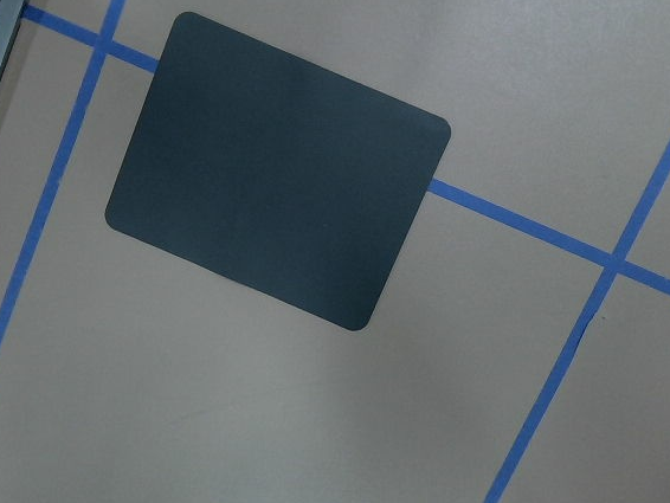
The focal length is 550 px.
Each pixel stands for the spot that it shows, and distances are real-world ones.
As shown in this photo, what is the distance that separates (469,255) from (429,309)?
0.159 ft

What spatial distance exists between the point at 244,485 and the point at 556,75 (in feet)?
1.23

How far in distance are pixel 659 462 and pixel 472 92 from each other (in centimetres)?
30.3

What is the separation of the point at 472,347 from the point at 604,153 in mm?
163

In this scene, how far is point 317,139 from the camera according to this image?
38.2 centimetres

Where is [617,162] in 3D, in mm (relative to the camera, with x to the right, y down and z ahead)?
(194, -61, 378)

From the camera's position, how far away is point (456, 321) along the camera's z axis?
1.305ft

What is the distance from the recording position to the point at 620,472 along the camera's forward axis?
16.16 inches

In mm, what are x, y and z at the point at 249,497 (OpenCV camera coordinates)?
(-66, 190, 424)

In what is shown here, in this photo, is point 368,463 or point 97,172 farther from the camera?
point 368,463

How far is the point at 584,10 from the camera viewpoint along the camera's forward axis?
14.35 inches

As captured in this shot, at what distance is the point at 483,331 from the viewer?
398 mm

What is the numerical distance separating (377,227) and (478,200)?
0.07 meters

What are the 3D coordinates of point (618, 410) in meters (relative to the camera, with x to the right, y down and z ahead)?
(0.206, 0.115, 0.404)

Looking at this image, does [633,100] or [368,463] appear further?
[368,463]

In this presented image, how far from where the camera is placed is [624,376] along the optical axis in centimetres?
40.0

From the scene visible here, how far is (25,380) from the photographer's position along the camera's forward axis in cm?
41.6

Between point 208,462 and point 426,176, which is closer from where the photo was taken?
point 426,176

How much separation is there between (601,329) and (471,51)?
217mm

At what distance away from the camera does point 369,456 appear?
1.363 ft

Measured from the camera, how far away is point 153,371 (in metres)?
0.41
